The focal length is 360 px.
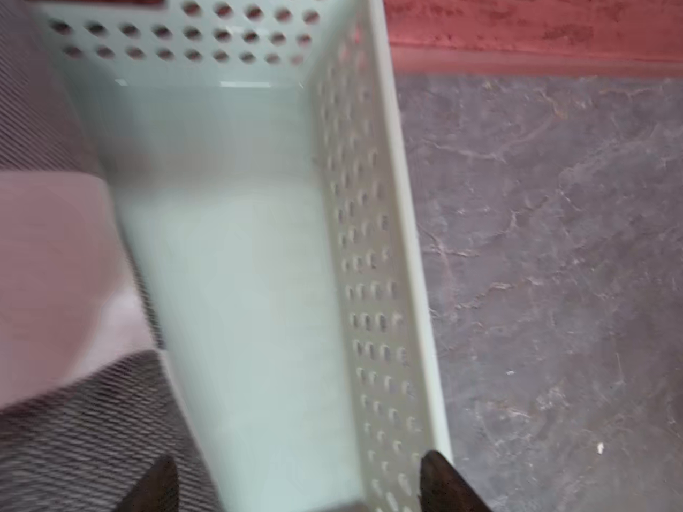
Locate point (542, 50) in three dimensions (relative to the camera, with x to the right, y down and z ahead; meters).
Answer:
(0.165, -0.160, 0.328)

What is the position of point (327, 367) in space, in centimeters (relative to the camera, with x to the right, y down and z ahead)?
(-1.0, 6.6, 22.3)

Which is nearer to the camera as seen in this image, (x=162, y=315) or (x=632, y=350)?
(x=162, y=315)

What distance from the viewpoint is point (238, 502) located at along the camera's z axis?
0.194 meters

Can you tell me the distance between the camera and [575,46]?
0.338 m

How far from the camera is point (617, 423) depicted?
0.306 m

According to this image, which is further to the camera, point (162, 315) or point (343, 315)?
point (343, 315)

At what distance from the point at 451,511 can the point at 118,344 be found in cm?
12.2

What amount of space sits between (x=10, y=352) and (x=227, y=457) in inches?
4.88

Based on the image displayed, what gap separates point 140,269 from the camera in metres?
0.187

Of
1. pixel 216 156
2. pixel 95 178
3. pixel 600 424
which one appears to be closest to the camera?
pixel 95 178

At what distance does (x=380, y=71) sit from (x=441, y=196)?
122 mm

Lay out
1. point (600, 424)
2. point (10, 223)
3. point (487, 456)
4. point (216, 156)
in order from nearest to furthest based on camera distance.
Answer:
point (10, 223), point (216, 156), point (487, 456), point (600, 424)

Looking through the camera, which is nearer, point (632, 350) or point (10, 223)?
point (10, 223)

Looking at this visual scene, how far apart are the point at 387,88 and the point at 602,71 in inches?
11.28

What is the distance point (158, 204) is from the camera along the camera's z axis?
0.195 meters

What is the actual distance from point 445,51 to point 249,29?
17.0 centimetres

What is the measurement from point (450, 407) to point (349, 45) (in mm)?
220

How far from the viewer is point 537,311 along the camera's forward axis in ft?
0.957

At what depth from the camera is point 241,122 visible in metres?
0.222

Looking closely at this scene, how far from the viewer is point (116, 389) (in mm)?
124

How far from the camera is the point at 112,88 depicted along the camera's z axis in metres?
0.194

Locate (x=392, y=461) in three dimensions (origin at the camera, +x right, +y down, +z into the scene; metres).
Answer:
(0.026, 0.101, 0.190)
